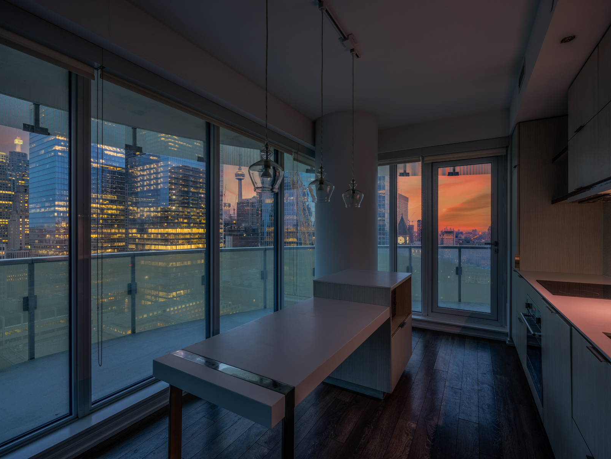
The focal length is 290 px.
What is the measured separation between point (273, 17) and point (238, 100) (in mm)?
850

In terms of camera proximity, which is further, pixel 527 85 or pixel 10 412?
pixel 527 85

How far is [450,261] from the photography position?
3.90m

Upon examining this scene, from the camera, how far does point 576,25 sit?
5.10ft

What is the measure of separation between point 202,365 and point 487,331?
3618 mm

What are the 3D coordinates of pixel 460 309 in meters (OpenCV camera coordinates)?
(2.09, 1.08, 3.83)

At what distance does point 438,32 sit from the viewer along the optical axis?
212 cm

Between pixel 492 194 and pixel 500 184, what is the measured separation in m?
0.14

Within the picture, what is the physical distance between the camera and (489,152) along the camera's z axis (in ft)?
11.7

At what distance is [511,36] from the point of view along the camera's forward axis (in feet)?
6.95

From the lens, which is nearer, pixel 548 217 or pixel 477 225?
pixel 548 217

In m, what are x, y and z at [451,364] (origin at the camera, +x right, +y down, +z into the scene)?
(1.48, 1.35, 2.87)

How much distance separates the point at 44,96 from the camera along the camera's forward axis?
1804 mm

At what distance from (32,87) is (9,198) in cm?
66

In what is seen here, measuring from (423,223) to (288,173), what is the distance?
6.51 ft

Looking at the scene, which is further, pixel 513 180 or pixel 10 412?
pixel 513 180

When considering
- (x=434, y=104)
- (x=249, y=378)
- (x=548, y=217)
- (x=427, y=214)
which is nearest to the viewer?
(x=249, y=378)

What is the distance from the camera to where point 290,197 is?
3849mm

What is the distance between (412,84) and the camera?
2.88m

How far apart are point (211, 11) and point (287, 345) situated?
7.10 ft

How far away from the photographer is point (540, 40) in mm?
1792

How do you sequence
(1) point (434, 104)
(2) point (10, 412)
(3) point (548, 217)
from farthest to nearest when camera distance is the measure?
(1) point (434, 104) > (3) point (548, 217) > (2) point (10, 412)

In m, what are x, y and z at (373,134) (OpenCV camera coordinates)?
(0.87, -1.22, 3.68)
